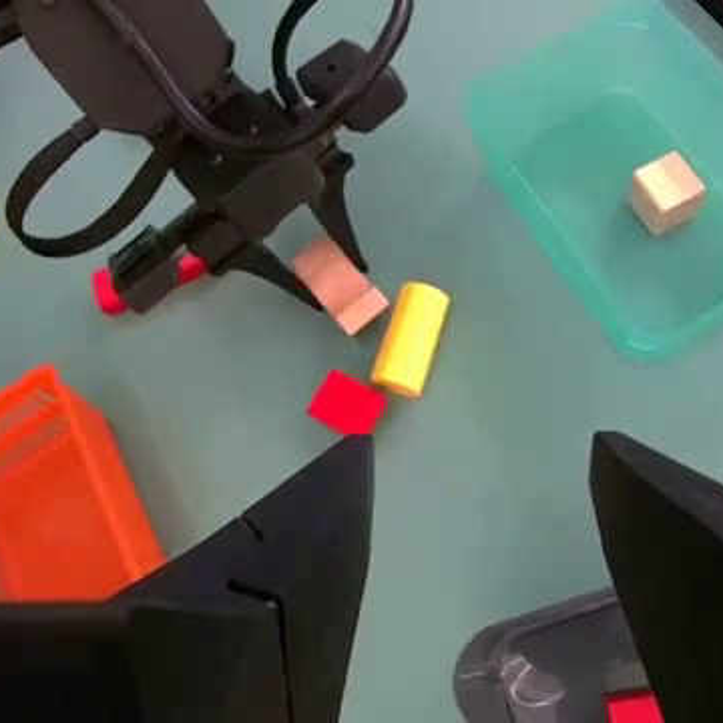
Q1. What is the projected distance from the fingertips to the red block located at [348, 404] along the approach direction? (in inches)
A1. 9.5 in.

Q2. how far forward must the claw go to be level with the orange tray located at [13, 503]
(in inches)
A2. 9.8 in.

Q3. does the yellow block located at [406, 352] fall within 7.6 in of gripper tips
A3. No.

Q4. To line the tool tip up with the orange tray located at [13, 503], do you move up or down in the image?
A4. Down.

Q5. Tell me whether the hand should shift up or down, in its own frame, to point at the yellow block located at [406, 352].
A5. Down.

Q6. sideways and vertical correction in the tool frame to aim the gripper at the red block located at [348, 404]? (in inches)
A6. Left 2.4 in and down 3.8 in.

